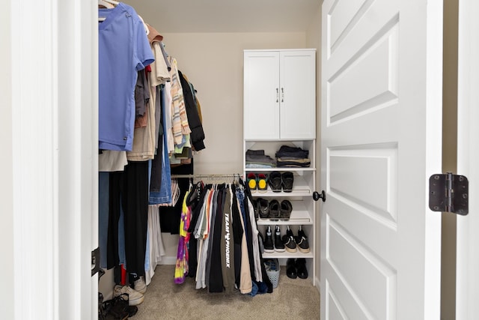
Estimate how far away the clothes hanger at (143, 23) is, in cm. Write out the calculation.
Opposite edges: (139, 14), (148, 35)
Physical span across the view ≈ 12.1 cm
Span in pixels = sqrt((148 - 139)^2 + (35 - 14)^2) = 23 px
Focal length ≈ 220 px
Depth = focal length * physical span / span in pixels = 220 * 12.1 / 23 = 115.7 cm
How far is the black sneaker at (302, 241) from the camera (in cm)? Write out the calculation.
Opposite edges: (300, 225), (306, 252)
Physical span across the view ≈ 27.1 cm
Span in pixels = sqrt((306 - 300)^2 + (252 - 225)^2) = 28 px
Depth = focal length * physical span / span in pixels = 220 * 27.1 / 28 = 212.9 cm
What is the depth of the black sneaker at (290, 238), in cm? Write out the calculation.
Opposite edges: (287, 225), (292, 252)
Physical span across the view ≈ 26.5 cm
Span in pixels = sqrt((292 - 287)^2 + (252 - 225)^2) = 27 px
Depth = focal length * physical span / span in pixels = 220 * 26.5 / 27 = 215.9 cm
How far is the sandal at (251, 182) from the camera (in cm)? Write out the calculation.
Opposite edges: (251, 172), (251, 190)
Physical span across the view ≈ 17.8 cm
Span in pixels = 190 - 172 = 18 px
Depth = focal length * physical span / span in pixels = 220 * 17.8 / 18 = 217.6 cm
